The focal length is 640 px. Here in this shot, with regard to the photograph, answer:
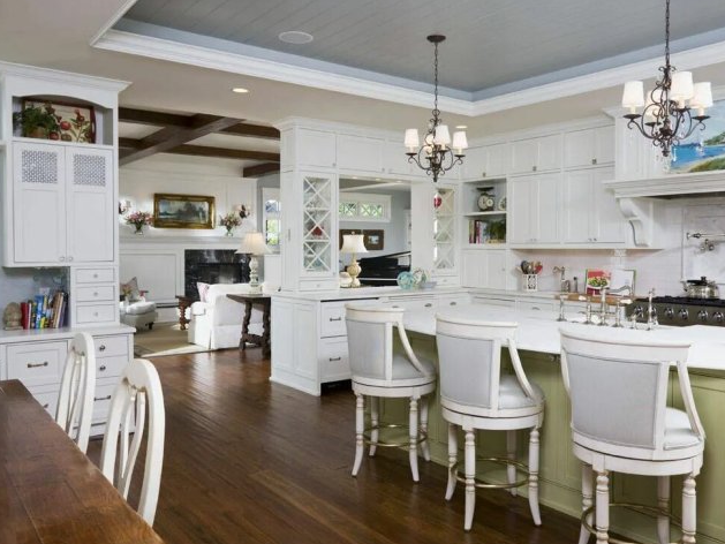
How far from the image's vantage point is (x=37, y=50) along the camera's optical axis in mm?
4054

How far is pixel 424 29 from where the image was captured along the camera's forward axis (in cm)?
422

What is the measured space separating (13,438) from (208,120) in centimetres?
562

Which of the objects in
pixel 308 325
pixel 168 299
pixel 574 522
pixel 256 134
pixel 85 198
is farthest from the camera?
pixel 168 299

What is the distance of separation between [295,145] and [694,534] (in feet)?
15.3

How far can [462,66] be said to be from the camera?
16.5 feet

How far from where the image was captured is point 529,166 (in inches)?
255

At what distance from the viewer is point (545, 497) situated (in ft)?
10.8

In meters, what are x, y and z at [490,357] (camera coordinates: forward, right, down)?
(2.96, 0.60, 0.40)

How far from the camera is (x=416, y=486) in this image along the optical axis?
142 inches

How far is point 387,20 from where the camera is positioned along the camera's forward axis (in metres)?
4.06

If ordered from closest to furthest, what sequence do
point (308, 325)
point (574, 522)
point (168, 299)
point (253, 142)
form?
point (574, 522), point (308, 325), point (253, 142), point (168, 299)

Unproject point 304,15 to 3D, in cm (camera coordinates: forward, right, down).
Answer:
(401, -36, -162)

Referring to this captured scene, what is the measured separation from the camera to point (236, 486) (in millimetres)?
3651

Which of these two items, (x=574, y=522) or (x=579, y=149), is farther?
(x=579, y=149)

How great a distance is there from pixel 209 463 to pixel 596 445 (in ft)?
8.12

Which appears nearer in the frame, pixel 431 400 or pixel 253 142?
pixel 431 400

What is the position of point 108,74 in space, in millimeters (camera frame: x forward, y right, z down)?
(4572, -1786, -1397)

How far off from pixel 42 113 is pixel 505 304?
4.58 m

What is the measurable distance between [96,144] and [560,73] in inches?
146

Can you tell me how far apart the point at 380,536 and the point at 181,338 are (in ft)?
22.5

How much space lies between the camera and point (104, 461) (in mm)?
1952
